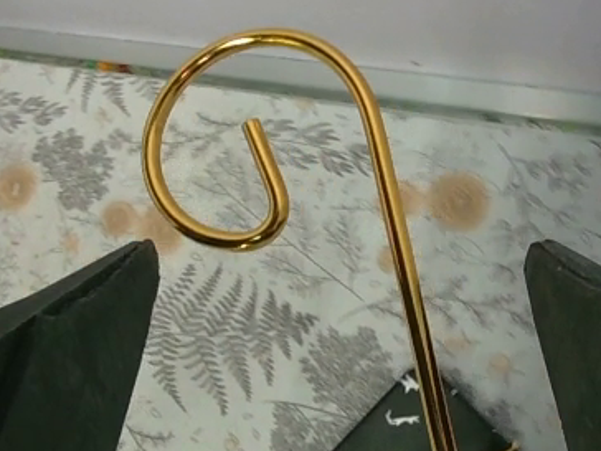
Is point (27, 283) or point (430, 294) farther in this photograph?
point (27, 283)

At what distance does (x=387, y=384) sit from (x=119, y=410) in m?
0.301

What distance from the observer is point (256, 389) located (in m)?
0.438

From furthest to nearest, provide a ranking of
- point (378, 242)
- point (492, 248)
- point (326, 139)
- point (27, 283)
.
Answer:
point (27, 283) → point (326, 139) → point (378, 242) → point (492, 248)

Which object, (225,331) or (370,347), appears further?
(225,331)

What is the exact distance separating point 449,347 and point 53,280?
30.2cm

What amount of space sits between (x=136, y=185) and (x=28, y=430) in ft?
1.385

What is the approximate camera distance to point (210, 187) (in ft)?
1.583

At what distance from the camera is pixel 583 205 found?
392 millimetres

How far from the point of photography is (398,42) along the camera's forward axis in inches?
16.64

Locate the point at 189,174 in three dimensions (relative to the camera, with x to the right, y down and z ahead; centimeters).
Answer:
(-8.3, -3.9, 49.1)

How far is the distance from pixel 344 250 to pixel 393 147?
0.078 metres

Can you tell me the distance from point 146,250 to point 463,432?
29.6cm

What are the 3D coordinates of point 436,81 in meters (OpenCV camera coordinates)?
(0.097, -0.102, 0.447)

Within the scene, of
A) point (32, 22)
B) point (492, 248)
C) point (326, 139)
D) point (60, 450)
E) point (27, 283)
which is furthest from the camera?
point (32, 22)

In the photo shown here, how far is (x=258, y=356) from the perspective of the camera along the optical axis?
0.442m

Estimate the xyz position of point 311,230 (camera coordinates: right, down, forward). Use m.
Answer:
(0.008, 0.003, 0.449)

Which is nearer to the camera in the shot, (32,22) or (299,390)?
(299,390)

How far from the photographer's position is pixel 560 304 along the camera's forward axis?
4.95 inches

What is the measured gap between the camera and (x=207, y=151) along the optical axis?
49.0cm

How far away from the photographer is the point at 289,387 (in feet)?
1.413

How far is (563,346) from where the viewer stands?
0.124 metres

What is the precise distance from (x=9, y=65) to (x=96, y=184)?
158 mm
